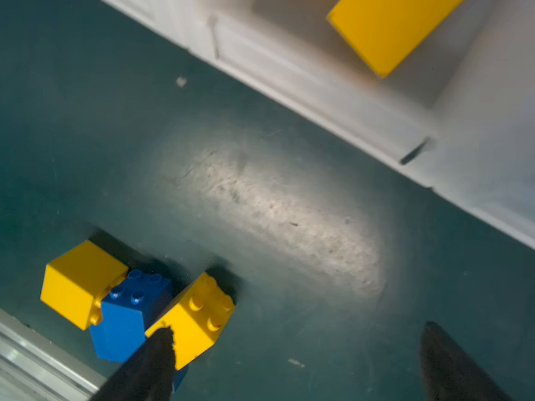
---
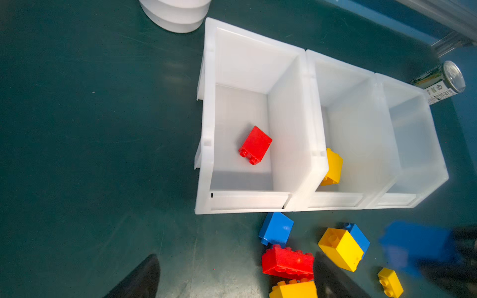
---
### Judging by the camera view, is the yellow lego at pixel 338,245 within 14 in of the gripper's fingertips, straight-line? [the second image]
Yes

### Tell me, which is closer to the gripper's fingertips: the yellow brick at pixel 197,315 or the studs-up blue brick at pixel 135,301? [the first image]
The yellow brick

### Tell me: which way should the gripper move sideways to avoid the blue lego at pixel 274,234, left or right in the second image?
Left

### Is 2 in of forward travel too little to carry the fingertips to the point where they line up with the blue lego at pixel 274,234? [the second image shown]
Yes

